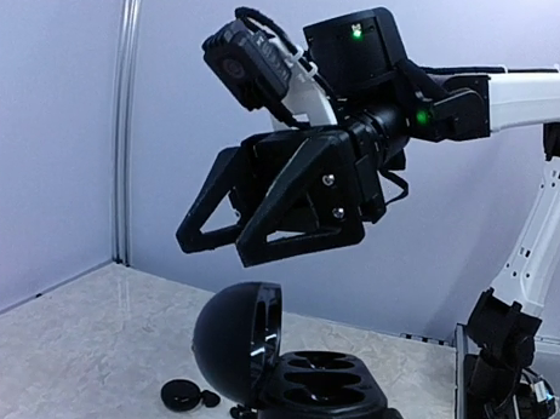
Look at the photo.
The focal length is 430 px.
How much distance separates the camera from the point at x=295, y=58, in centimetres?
24.6
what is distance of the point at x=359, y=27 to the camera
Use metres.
0.293
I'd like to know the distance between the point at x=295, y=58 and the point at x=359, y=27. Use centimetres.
8.1
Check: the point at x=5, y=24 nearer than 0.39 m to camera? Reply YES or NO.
NO
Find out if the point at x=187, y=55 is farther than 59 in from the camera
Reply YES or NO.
NO
